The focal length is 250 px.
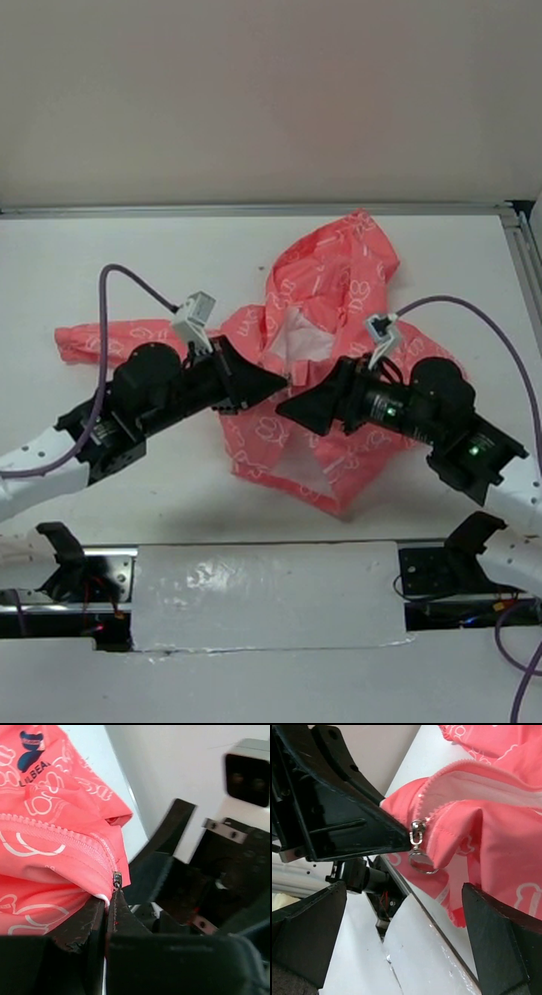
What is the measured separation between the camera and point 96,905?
11.4 cm

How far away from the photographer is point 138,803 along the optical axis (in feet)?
2.50

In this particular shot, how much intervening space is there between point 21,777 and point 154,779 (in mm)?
440

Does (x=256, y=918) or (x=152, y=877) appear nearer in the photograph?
(x=256, y=918)

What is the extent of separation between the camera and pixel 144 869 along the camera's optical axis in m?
0.22

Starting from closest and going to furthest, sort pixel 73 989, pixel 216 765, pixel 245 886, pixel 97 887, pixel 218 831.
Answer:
pixel 73 989 → pixel 97 887 → pixel 245 886 → pixel 218 831 → pixel 216 765

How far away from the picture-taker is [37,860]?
0.13 metres

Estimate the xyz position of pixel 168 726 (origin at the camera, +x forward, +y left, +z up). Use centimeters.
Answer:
(64.5, -8.3, 33.6)

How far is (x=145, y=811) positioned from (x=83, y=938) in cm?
70.5

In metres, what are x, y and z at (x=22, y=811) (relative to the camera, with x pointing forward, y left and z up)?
(0.302, 0.137, 0.059)

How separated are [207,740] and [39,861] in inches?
23.93

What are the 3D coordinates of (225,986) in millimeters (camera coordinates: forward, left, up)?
(31, -11, -15)

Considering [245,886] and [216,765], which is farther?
[216,765]

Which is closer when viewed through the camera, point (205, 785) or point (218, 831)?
point (218, 831)

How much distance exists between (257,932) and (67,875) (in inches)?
4.88

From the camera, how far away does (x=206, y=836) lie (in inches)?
9.02

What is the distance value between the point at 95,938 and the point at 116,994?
5.6 centimetres

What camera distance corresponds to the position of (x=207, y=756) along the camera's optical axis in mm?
629

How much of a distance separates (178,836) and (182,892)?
0.05 metres

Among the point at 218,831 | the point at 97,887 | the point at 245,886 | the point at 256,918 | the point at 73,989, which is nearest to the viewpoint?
the point at 73,989

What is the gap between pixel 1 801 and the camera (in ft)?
1.04

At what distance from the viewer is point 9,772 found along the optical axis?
0.34 m

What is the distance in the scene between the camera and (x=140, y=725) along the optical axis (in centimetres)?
67.5
